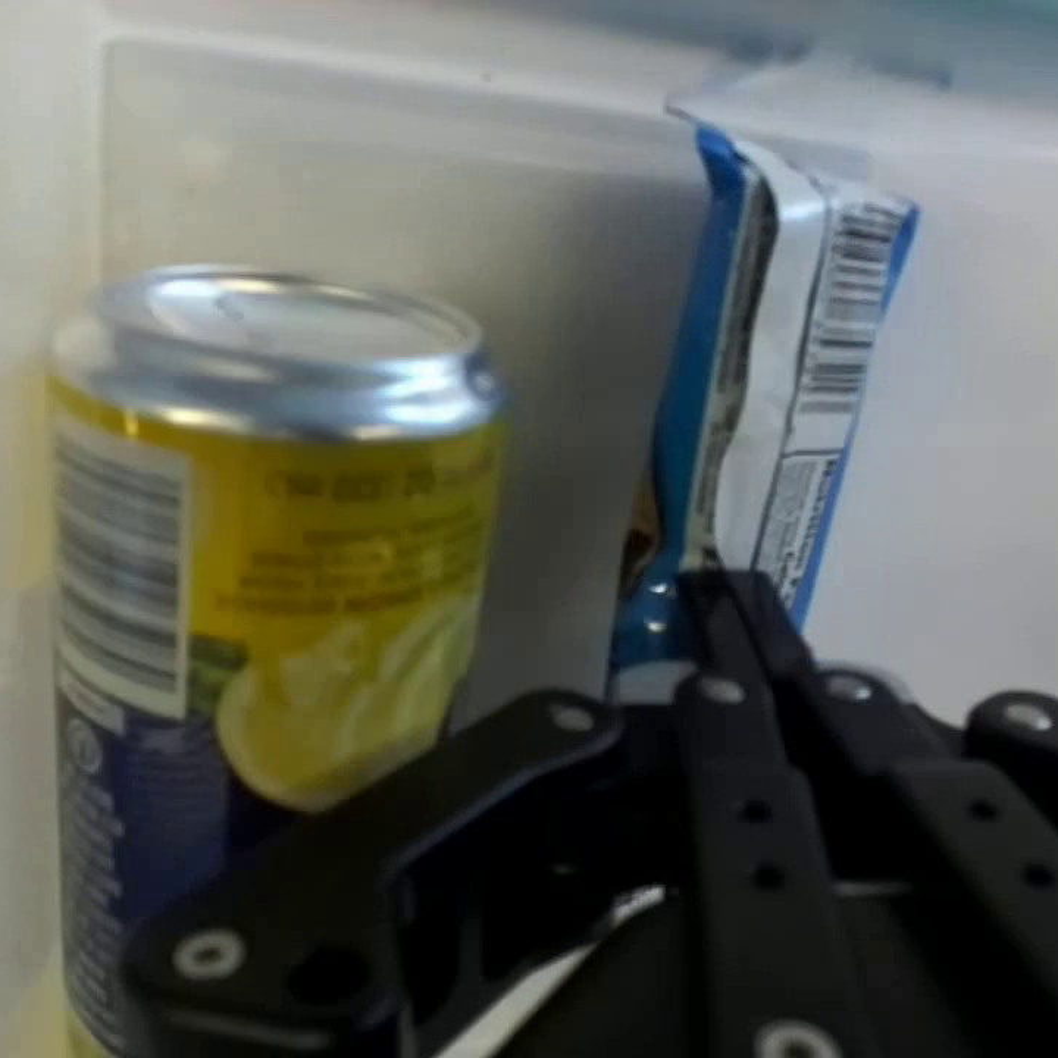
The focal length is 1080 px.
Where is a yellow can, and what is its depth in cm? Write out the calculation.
Pixel: (281, 588)
Edge pixels: (54, 660), (473, 650)
Size in the image = √((473 − 54)² + (660 − 650)²) = 419 px
True size ≈ 5.3 cm
Depth = focal length × true size / size in the image = 1080 × 5.3 / 419 = 13.7 cm
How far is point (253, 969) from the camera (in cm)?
8.4
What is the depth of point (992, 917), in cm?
8.4
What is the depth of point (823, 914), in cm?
8.3
